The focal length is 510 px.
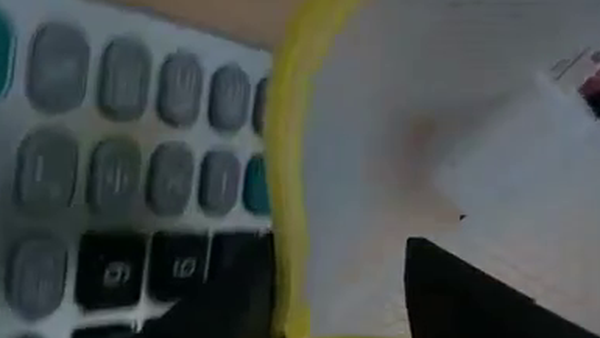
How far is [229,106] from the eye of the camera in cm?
13.6

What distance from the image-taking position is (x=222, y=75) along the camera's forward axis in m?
0.13

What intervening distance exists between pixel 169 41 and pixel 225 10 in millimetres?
32

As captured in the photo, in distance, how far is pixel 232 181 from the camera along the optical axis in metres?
0.14

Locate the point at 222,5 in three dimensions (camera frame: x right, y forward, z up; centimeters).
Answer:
(-2.3, 14.8, 4.8)

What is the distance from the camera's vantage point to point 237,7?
15.1cm

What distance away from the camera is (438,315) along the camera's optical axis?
0.08 meters

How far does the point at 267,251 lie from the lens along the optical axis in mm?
94

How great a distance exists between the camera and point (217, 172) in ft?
0.44

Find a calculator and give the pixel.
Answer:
(21,197)

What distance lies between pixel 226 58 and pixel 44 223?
6.1cm

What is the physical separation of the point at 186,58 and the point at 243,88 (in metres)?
0.02

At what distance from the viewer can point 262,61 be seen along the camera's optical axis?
0.467 feet

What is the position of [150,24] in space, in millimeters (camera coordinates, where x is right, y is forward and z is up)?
(-36, 119, 34)
